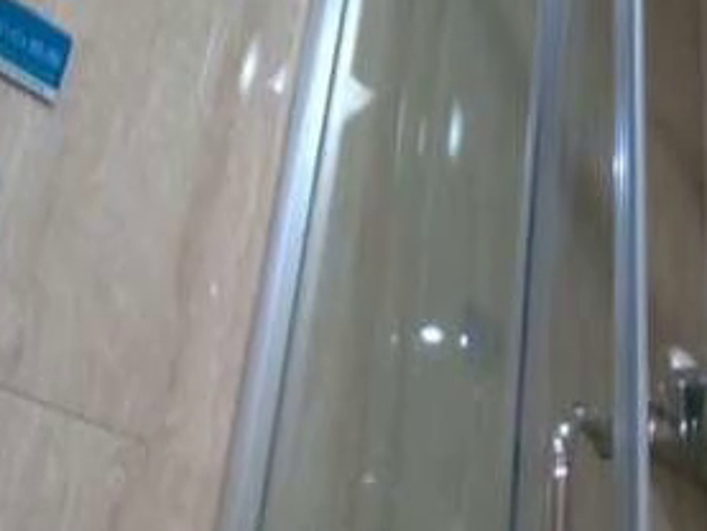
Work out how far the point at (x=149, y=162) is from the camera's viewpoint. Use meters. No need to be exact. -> About 0.90m.
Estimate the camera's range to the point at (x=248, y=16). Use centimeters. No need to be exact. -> Somewhere near 102cm.
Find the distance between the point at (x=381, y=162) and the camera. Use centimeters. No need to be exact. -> The camera is 101cm from the point at (x=381, y=162).
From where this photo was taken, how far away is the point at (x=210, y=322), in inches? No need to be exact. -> It's about 35in away.
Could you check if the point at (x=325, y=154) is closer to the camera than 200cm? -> yep
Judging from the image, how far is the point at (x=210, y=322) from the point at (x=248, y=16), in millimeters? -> 287mm
